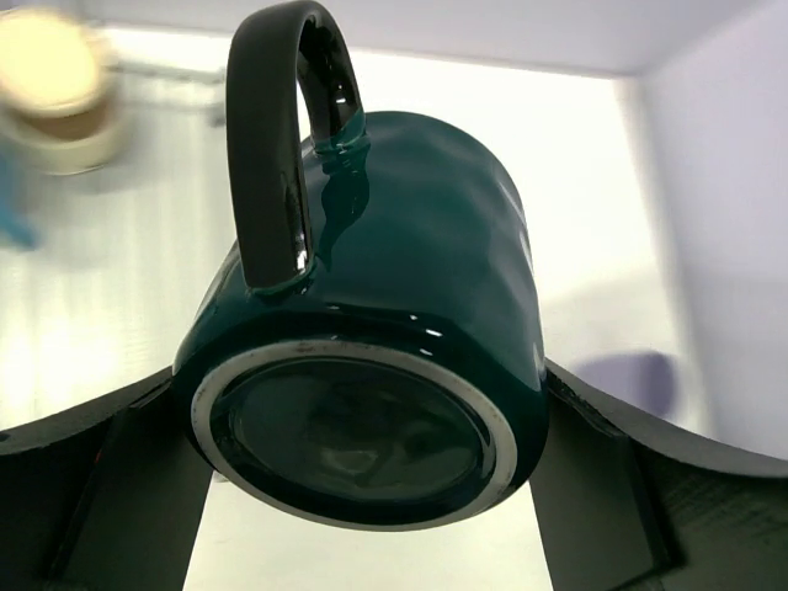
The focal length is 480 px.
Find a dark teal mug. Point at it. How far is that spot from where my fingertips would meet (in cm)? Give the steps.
Where the fingertips would meet: pixel (372, 356), depth ≈ 14.9 cm
Dark teal mug: pixel (360, 381), depth ≈ 8.9 cm
Ahead = object depth - fingertip depth = 8.9 - 14.9 = -6.0 cm
Right of the fingertips ≈ 0.0 cm
Down from the fingertips ≈ -0.3 cm
Total distance = √(ahead² + right² + down²) = √((-6.0)² + 0.0² + (-0.3)²) = 6.0 cm
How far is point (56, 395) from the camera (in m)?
0.365
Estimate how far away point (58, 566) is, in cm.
7.3
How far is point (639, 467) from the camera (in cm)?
7.2
